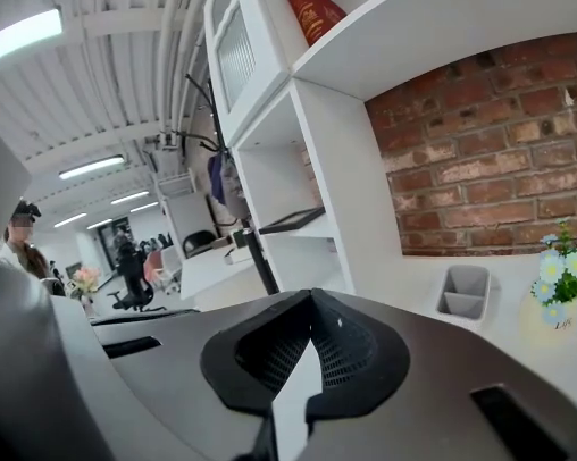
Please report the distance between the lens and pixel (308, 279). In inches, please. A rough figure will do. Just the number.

22

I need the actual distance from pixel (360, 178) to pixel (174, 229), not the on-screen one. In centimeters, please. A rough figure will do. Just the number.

241

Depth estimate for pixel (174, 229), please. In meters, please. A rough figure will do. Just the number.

2.07

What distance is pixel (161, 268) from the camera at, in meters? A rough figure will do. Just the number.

3.00

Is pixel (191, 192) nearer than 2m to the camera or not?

no

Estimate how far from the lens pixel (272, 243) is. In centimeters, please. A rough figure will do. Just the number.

48

